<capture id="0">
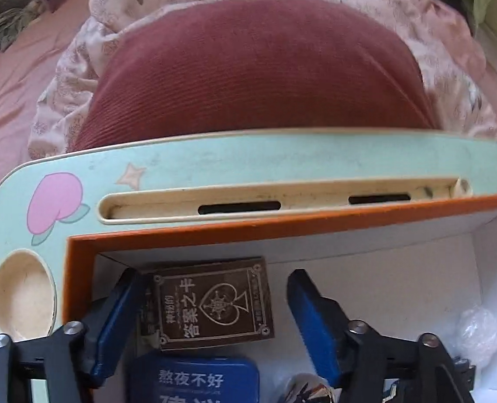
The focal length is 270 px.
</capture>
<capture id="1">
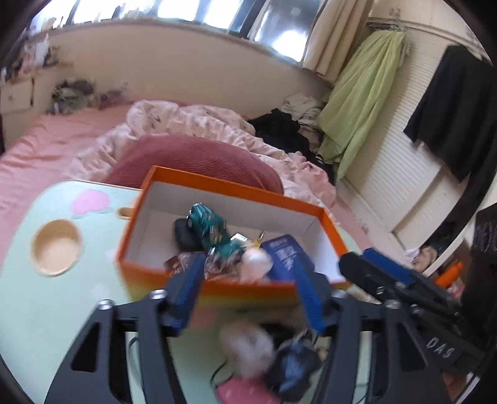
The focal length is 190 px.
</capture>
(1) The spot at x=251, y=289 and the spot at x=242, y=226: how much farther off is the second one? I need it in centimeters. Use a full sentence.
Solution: The spot at x=242, y=226 is farther from the camera than the spot at x=251, y=289 by 12.3cm.
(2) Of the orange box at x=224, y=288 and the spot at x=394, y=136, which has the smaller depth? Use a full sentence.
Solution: Comparing the orange box at x=224, y=288 and the spot at x=394, y=136, the smaller distance from the camera belongs to the orange box at x=224, y=288.
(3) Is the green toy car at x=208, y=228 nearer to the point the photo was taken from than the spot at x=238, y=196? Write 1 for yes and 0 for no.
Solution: 1
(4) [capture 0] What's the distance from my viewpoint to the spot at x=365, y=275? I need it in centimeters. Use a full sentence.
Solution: The camera depth at the spot at x=365, y=275 is 14.8cm.
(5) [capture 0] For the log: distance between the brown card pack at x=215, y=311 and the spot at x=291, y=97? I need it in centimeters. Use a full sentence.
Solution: The brown card pack at x=215, y=311 and the spot at x=291, y=97 are 14.2cm apart.
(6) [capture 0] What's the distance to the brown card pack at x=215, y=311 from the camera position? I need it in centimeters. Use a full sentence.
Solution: From where the picture was taken, the brown card pack at x=215, y=311 is about 12.2cm away.
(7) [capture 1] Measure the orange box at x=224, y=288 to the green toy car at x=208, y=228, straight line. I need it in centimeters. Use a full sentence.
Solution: Going straight from the orange box at x=224, y=288 to the green toy car at x=208, y=228 covers 6.9cm.
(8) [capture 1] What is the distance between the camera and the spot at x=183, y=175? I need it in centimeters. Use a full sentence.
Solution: From the lens, the spot at x=183, y=175 is about 20.3cm away.
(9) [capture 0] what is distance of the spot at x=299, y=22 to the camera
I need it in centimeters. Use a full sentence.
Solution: The camera is separated from the spot at x=299, y=22 by 17.6cm.
